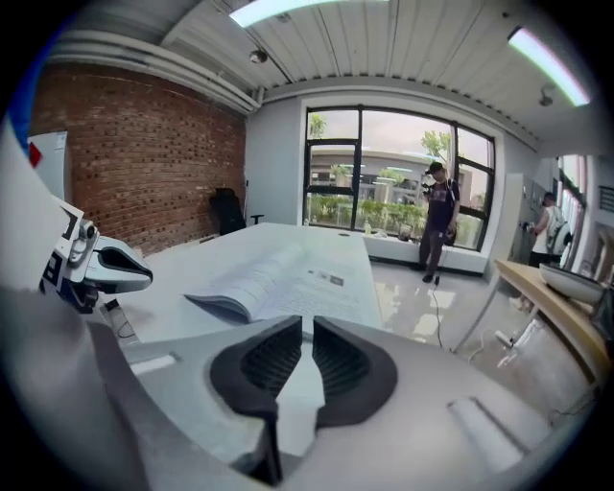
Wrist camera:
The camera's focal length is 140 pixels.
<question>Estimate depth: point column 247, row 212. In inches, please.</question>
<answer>107.8</answer>
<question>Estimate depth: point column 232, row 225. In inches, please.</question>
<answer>75.4</answer>
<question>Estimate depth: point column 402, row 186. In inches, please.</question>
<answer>82.5</answer>
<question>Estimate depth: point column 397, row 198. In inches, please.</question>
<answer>85.6</answer>
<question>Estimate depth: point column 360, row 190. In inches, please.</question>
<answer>90.9</answer>
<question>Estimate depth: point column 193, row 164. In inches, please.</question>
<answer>59.7</answer>
